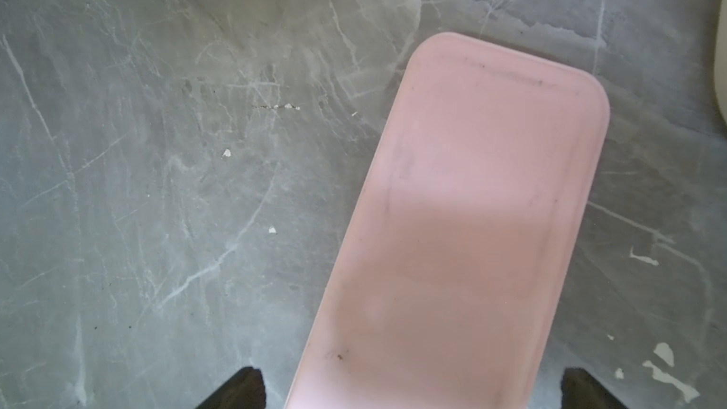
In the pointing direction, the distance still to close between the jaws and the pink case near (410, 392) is 4.0cm.
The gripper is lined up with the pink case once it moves 0.3cm right and 6.0cm down.
